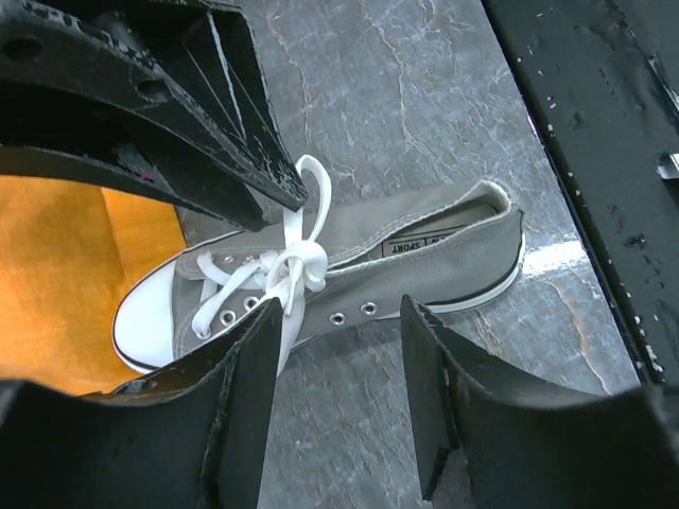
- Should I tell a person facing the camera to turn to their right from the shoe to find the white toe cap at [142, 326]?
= yes
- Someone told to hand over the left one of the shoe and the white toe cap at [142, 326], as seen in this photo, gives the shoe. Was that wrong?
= yes
